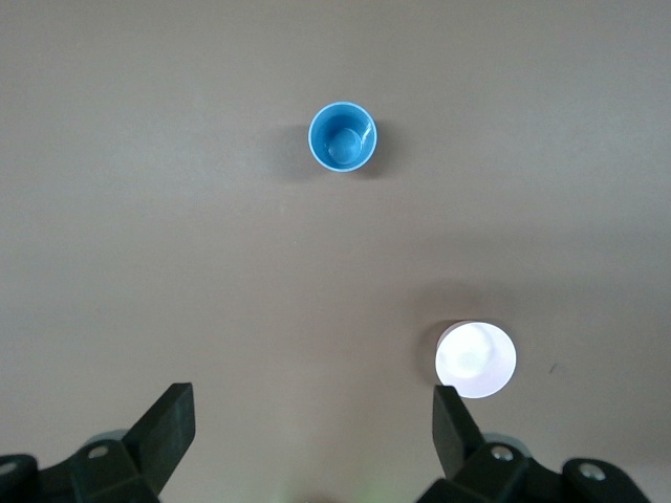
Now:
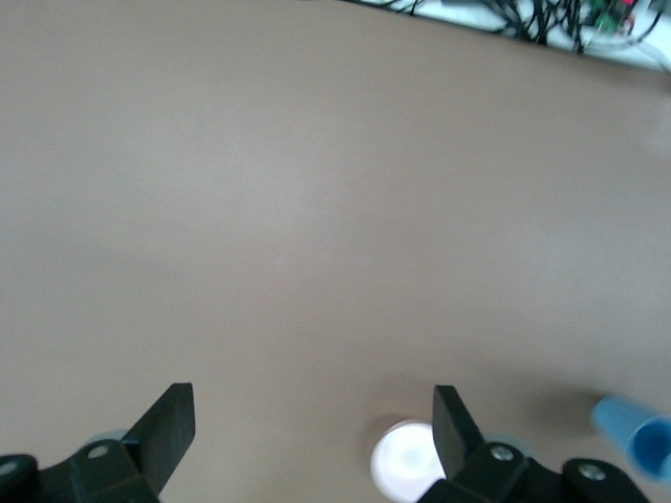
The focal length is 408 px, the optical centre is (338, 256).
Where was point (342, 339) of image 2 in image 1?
[370, 265]
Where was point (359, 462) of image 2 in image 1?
[420, 377]
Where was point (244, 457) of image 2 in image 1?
[309, 406]
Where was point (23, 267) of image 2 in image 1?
[25, 291]
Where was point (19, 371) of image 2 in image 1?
[60, 393]
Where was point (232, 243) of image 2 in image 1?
[231, 202]
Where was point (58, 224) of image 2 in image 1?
[45, 237]
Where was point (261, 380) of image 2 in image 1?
[303, 329]
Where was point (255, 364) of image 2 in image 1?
[292, 315]
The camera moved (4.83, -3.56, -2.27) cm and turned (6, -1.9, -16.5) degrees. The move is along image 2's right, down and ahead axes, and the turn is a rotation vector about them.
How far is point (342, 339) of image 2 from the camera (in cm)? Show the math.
Match in image 1: (370, 265)
Lens distortion: small
With the camera's turn undone = (370, 265) rotated by (-6, 1.9, 16.5) degrees = (374, 318)
Disparity in x = 374 - 342 = 32 px
Pixels from centre = 374 - 338 = 36 px
Depth = (focal length · move right - pixels from centre · move ahead) / disparity = (408 · 4.83 - 36 · (-2.27)) / 32 = (1970.64 - (-81.72)) / 32 = 2052.36 / 32 = 64.1 cm
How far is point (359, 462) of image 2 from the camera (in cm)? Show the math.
Match in image 1: (420, 377)
Lens distortion: small
With the camera's turn undone = (420, 377) rotated by (-6, 1.9, 16.5) degrees = (392, 447)
Disparity in x = 392 - 359 = 33 px
Pixels from centre = 392 - 338 = 54 px
Depth = (focal length · move right - pixels from centre · move ahead) / disparity = (408 · 4.83 - 54 · (-2.27)) / 33 = (1970.64 - (-122.58)) / 33 = 2093.22 / 33 = 63.4 cm
